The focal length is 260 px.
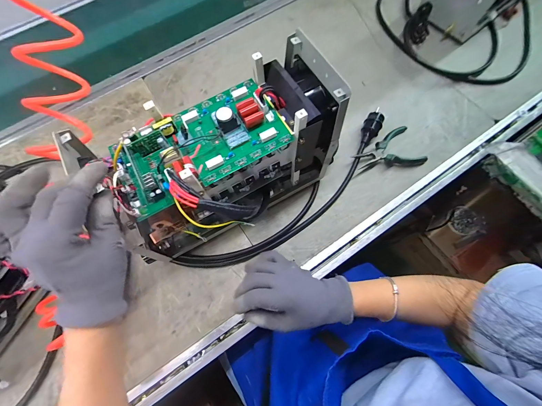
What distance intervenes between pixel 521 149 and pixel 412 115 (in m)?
0.22

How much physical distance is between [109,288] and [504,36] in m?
0.96

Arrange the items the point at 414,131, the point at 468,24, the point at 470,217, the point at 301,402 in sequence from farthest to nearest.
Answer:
1. the point at 470,217
2. the point at 468,24
3. the point at 414,131
4. the point at 301,402

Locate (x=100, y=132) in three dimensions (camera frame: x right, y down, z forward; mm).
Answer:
(-391, -162, 587)

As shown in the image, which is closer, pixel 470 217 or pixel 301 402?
pixel 301 402

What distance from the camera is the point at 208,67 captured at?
0.64 meters

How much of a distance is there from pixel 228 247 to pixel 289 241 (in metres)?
0.12

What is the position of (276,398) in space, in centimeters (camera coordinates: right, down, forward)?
(1.0, 34.4, 44.9)

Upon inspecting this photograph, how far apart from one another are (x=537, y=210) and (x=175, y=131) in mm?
683

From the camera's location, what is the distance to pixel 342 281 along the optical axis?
1.170 ft

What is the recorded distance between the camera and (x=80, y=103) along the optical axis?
2.059 feet

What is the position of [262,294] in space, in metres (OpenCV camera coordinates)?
(-0.011, 0.116, 0.324)

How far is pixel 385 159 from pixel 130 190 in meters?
0.47

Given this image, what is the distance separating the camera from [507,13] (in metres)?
0.72

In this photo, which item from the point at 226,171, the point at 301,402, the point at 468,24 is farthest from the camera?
the point at 468,24

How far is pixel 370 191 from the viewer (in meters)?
0.53

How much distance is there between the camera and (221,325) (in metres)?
0.45

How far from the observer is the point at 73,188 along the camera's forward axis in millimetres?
221

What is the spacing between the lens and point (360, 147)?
0.54m

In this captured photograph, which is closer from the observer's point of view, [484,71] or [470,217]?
[484,71]

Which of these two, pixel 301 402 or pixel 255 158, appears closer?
pixel 255 158

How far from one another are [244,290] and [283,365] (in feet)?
0.77

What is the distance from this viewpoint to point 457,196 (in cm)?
65.5
